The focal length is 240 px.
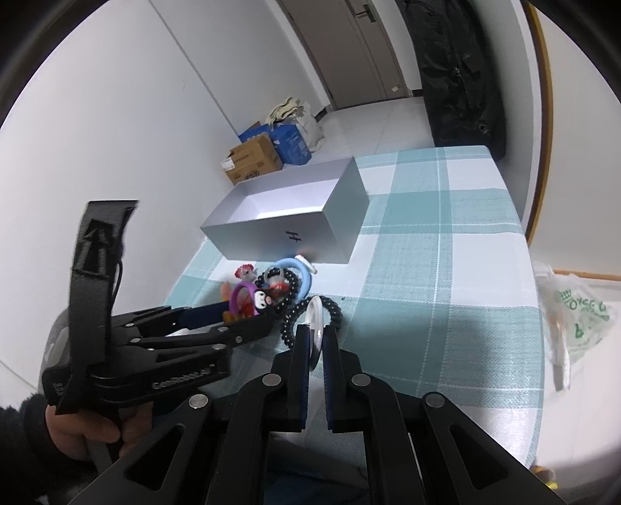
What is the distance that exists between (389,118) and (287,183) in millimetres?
1762

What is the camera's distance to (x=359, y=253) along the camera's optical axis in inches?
8.92

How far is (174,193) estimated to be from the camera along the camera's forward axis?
3.233 feet

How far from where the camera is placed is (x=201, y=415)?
5.2 centimetres

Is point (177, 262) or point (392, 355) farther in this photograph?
point (177, 262)

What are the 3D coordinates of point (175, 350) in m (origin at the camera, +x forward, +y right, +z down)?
(0.110, -0.077, 0.045)

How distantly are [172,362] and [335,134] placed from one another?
1926mm

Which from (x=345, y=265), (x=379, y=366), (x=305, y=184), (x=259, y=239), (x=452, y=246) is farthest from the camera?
(x=305, y=184)

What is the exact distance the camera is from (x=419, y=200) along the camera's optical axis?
0.239 metres

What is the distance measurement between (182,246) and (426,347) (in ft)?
3.911

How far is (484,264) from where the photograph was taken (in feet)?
0.521

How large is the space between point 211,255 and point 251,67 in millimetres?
1768

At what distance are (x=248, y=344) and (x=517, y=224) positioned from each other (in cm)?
27.6

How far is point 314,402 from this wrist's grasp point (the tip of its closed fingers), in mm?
61

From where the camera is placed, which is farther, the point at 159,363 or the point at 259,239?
the point at 259,239

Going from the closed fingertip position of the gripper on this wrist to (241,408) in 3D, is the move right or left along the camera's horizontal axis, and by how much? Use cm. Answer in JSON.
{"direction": "left", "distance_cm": 2.2}

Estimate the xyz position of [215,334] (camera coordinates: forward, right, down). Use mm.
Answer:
(138, -64, 41)

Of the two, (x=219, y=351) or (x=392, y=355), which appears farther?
(x=392, y=355)

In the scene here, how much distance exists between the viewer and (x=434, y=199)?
23.0cm

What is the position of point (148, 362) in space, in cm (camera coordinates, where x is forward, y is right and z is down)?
(9.2, -8.5, 4.7)

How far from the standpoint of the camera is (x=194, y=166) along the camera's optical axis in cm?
106.1

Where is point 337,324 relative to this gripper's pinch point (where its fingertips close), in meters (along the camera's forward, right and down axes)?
(0.054, 0.016, 0.006)

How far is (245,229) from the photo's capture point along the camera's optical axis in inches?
9.41

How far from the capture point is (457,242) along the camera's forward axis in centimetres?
18.4

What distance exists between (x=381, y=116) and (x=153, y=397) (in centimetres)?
213.0

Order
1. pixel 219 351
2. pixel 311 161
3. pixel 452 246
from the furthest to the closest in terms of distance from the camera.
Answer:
1. pixel 311 161
2. pixel 452 246
3. pixel 219 351

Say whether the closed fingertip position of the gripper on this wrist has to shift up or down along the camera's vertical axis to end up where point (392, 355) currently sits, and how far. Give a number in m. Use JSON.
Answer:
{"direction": "down", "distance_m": 0.022}
